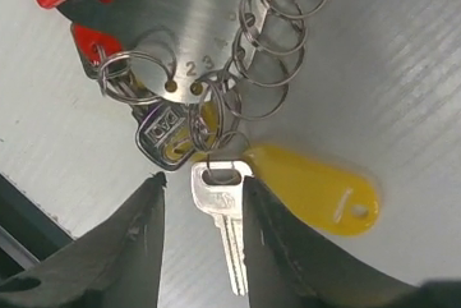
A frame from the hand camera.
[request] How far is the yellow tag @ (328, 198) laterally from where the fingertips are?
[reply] Right: 42 mm.
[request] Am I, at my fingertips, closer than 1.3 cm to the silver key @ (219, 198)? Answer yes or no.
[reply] No.
